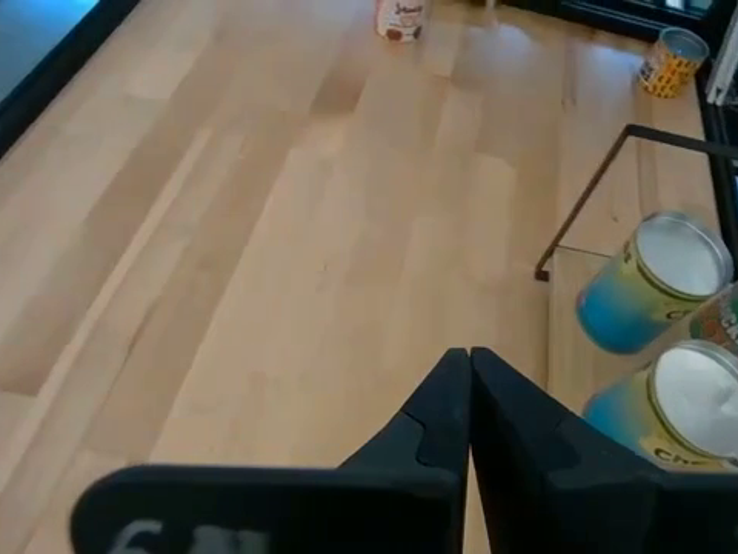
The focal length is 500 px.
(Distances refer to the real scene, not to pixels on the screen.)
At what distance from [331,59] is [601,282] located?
1.384ft

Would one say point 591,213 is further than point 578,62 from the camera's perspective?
No

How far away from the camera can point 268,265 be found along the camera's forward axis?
45.3 centimetres

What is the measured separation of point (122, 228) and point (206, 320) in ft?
0.404

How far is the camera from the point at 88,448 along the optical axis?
1.207 feet

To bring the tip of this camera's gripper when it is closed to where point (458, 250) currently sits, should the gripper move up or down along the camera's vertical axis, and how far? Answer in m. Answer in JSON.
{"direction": "up", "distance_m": 0.046}

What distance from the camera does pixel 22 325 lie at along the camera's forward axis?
0.412m

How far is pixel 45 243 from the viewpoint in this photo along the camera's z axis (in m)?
0.450

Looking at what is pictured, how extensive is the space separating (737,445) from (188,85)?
58.5cm

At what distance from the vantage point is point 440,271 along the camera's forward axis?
18.13 inches

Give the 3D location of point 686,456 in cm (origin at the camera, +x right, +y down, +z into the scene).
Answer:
(17.6, 10.0, 25.8)

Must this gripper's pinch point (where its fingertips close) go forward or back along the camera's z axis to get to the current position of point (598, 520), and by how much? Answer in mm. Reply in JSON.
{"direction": "back", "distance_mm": 65}

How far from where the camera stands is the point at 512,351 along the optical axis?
1.389 feet

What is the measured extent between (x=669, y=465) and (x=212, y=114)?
1.695ft

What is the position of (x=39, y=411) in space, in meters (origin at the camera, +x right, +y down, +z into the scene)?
(-0.236, 0.097, 0.379)

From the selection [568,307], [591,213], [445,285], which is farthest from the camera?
[591,213]

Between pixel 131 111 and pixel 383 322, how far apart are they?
346 millimetres

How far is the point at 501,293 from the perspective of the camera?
0.452 meters

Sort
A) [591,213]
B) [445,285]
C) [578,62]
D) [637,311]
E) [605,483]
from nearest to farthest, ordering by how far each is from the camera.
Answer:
[605,483]
[637,311]
[445,285]
[591,213]
[578,62]

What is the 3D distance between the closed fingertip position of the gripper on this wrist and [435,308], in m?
0.335

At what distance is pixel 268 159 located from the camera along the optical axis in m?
0.515

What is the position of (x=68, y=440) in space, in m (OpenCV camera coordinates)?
(-0.211, 0.116, 0.370)

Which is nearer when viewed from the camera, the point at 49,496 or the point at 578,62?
the point at 49,496

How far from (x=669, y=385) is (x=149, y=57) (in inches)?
23.67

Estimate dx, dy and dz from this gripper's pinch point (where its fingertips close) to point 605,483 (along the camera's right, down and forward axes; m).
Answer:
(0.001, -0.001, -0.065)

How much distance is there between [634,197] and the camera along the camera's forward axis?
52.6cm

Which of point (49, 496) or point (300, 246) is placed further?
point (300, 246)
